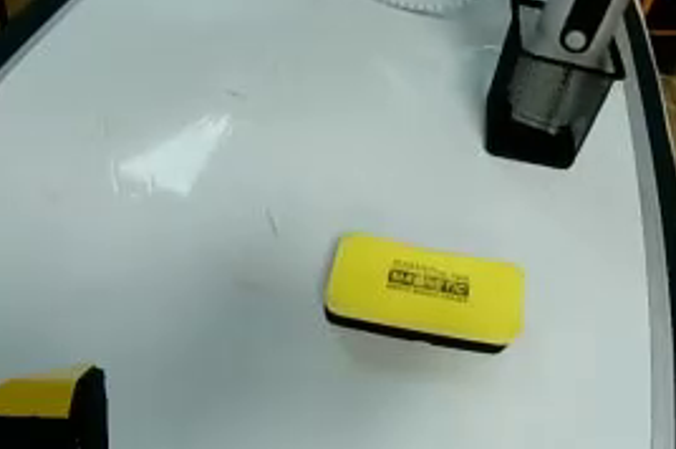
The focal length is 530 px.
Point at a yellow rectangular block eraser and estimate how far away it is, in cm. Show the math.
Location: (397, 288)
Endpoints: (328, 275), (521, 314)
Size in pixels = √((521 - 328)² + (314 - 275)²) = 197 px
Actual size ≈ 11.0 cm
Distance = focal length · actual size / size in pixels = 530 · 11.0 / 197 = 29.6 cm
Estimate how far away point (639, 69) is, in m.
0.508
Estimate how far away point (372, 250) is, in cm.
30.0
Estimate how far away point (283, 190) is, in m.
0.352
